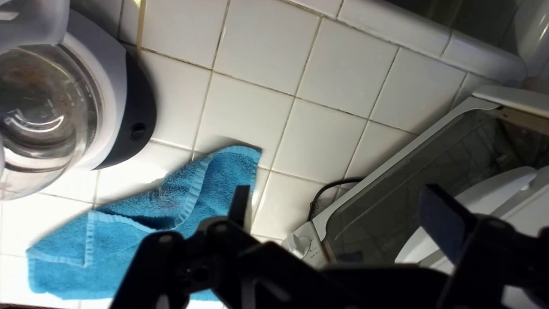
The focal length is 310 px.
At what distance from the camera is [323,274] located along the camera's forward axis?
0.087 metres

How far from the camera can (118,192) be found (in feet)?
1.436

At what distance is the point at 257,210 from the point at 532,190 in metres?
0.327

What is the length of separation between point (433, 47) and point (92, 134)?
1.384 feet

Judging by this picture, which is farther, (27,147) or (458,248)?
(27,147)

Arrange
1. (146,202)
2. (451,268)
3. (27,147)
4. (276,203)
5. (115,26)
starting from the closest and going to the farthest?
(451,268) < (27,147) < (115,26) < (146,202) < (276,203)

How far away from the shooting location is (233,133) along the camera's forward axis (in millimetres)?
426

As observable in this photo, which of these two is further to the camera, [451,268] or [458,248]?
[451,268]

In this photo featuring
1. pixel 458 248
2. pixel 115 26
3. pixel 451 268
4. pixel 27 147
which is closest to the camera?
pixel 458 248

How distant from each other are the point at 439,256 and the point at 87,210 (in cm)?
44.2

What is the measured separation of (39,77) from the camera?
32.1 centimetres

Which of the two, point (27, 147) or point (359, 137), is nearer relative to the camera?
point (27, 147)

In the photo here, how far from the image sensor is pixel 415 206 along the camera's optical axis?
0.412m

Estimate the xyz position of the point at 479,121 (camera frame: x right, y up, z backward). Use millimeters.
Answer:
(256, 45, -398)

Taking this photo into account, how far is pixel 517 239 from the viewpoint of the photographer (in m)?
0.113

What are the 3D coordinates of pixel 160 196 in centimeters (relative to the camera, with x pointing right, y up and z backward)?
(-15.6, -5.3, -42.1)

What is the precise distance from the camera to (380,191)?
1.425ft

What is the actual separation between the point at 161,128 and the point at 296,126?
0.178 m

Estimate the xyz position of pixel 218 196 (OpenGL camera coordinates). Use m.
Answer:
(-0.083, -0.057, -0.450)

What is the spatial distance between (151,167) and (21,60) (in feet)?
0.594

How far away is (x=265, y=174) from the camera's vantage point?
0.455 metres

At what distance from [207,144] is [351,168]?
0.694 ft

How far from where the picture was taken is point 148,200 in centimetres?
42.4
